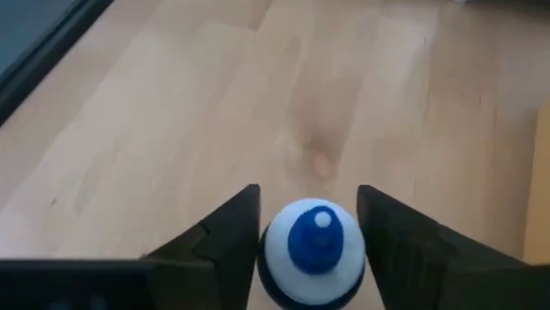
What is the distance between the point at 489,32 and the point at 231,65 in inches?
7.78

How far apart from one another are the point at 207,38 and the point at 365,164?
0.498ft

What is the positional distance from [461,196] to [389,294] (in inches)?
4.62

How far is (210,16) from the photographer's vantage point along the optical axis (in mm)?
246

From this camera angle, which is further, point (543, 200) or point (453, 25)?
point (453, 25)

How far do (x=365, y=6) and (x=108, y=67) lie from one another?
205mm

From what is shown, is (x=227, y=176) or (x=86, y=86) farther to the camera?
(x=86, y=86)

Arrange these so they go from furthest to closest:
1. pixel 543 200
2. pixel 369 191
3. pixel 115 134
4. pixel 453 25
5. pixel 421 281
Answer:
pixel 453 25, pixel 115 134, pixel 543 200, pixel 369 191, pixel 421 281

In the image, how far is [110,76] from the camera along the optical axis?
22.1 centimetres

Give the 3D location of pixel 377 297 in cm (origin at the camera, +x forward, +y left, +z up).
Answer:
(14.9, -5.1, -7.1)

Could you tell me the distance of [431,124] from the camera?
193 mm

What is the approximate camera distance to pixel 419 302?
0.067 metres

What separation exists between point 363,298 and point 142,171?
0.143m

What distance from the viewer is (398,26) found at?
23.3 cm

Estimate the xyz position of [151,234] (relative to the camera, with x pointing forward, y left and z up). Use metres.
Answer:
(0.168, 0.067, -0.044)

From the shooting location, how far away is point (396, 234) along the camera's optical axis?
77 mm

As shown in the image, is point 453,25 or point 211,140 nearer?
point 211,140

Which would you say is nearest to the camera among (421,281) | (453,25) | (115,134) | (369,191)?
(421,281)

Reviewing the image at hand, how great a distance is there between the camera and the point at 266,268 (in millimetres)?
86

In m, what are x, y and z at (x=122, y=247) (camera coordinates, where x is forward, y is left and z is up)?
(0.165, 0.083, -0.050)

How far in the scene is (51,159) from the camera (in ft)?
0.628

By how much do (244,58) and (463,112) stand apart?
0.507 ft

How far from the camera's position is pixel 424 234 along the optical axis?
7.1 cm
